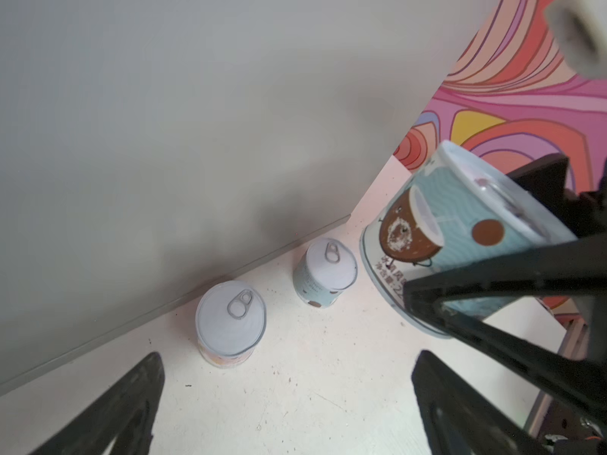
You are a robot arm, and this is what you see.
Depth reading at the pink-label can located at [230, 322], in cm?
That's 26.3 centimeters.

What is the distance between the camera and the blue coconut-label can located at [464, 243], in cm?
Close to 10.9 centimeters.

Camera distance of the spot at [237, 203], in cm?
It's about 22.7 centimeters away.

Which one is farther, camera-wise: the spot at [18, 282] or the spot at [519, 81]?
The spot at [519, 81] is the farther one.

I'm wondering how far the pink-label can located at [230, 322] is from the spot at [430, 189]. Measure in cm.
It's about 22.6 centimeters.

